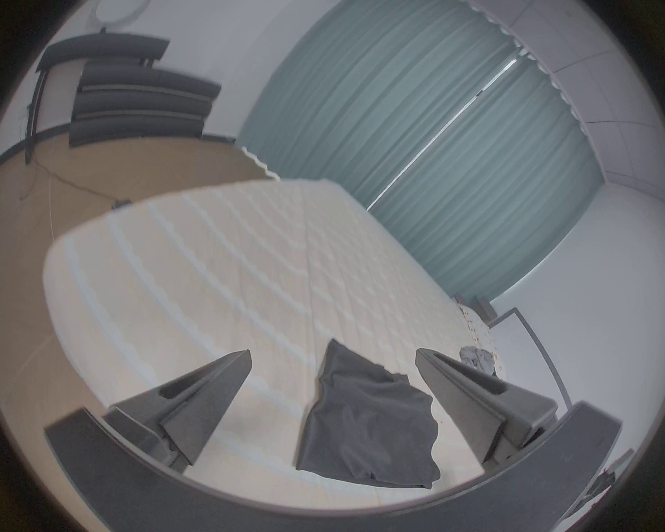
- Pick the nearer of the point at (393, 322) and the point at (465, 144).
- The point at (393, 322)
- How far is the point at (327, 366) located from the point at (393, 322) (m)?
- 0.311 m
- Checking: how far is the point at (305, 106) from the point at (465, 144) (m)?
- 1.472 m
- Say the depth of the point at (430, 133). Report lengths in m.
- 1.160 m
